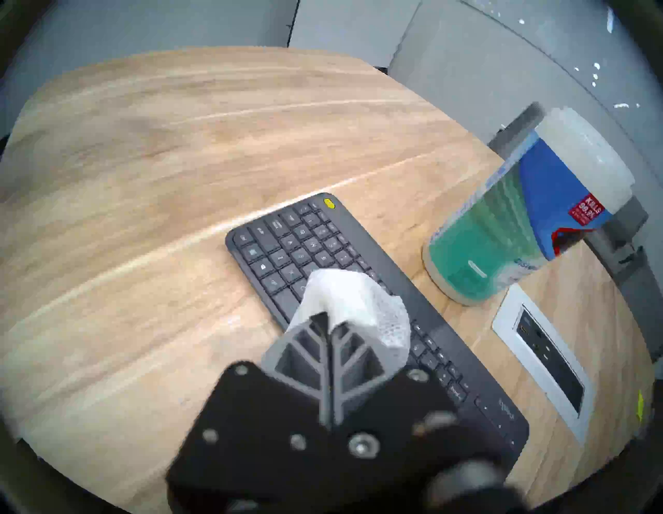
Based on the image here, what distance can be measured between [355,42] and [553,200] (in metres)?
2.339

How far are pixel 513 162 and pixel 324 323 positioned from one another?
22.7cm

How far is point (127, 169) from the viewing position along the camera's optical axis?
250 mm

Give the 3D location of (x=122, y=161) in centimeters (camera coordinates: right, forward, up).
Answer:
(-23.5, 25.3, 10.2)

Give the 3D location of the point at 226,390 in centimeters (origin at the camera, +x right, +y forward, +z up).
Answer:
(-2.6, 6.0, -3.6)

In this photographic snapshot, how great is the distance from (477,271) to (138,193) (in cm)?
36.2

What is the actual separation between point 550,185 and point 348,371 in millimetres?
216

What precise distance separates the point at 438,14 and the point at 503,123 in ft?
3.738

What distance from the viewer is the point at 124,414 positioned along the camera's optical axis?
140 millimetres

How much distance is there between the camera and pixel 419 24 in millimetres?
1959

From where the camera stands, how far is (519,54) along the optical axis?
1553 millimetres

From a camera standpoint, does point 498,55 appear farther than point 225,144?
Yes

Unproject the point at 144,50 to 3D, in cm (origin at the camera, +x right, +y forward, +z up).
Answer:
(-107.5, 116.3, 117.3)

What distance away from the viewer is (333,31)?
5.371 ft

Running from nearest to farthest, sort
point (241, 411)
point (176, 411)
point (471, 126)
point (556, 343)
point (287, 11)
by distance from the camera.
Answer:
point (241, 411)
point (176, 411)
point (556, 343)
point (287, 11)
point (471, 126)

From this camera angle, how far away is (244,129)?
0.352m

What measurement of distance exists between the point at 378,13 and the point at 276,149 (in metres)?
2.247

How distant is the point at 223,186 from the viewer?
280 mm

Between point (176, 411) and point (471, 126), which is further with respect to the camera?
point (471, 126)

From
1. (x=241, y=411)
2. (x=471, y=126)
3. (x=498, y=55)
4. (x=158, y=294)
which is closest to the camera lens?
(x=241, y=411)

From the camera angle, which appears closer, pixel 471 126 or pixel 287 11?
pixel 287 11

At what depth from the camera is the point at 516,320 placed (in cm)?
31.4

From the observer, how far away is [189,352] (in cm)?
18.0
